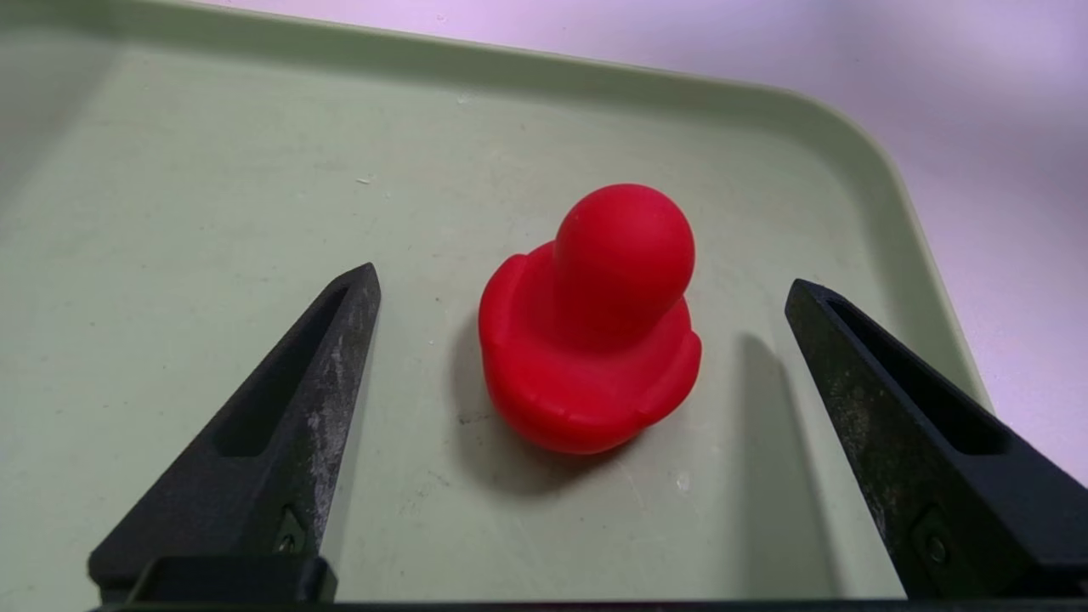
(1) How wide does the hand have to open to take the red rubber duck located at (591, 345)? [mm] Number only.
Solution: 43
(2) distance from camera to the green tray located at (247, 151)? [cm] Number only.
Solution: 14.5
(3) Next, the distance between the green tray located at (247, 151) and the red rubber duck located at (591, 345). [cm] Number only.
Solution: 10.9
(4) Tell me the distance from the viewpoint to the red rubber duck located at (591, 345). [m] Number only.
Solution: 0.102
